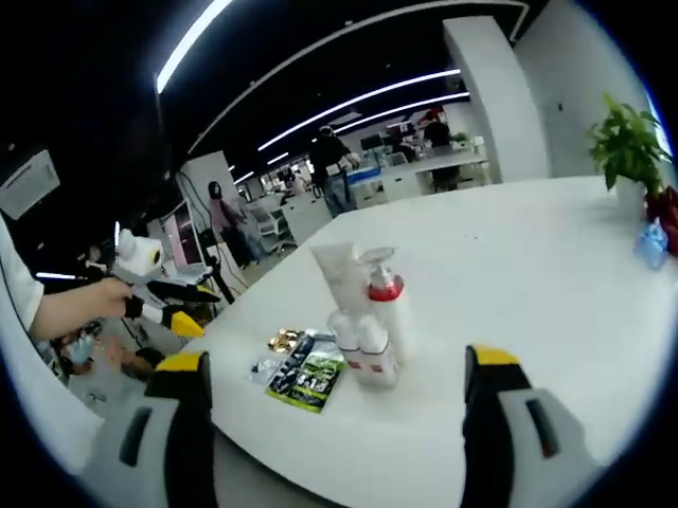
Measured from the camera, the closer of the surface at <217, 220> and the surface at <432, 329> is the surface at <432, 329>.
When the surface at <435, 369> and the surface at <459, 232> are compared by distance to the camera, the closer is the surface at <435, 369>.
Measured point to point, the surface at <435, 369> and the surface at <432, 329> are eight centimetres apart.
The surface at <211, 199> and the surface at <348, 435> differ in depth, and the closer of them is the surface at <348, 435>.
